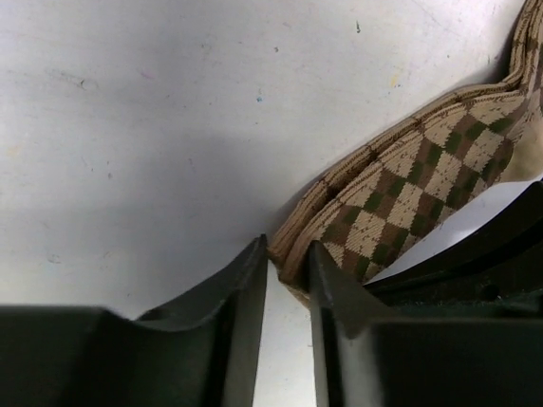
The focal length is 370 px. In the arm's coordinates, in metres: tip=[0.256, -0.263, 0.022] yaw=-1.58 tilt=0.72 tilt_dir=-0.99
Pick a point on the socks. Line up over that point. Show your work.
Socks: pixel (418, 176)
Spot straight below the gripper: (274, 235)
Gap right in the image ~ 0.075 m
Gap up in the image ~ 0.012 m
Image right, in the arm's axes = (cos(yaw), sin(yaw)) = (cos(-1.58), sin(-1.58)) = (-0.009, -1.000)
Image up, in the arm's axes = (-sin(yaw), cos(yaw)) = (1.000, -0.009)
Move = gap right * image right + gap up * image up = 0.075 * (-0.009, -1.000) + 0.012 * (1.000, -0.009) = (0.011, -0.075) m
Goal = tip + move = (0.256, -0.263) + (0.011, -0.075) = (0.267, -0.338) m
Length of the move = sqrt(0.011**2 + (-0.075)**2) = 0.076 m
Lined up before the move (within 0.02 m)? 0.076 >= 0.02, so no
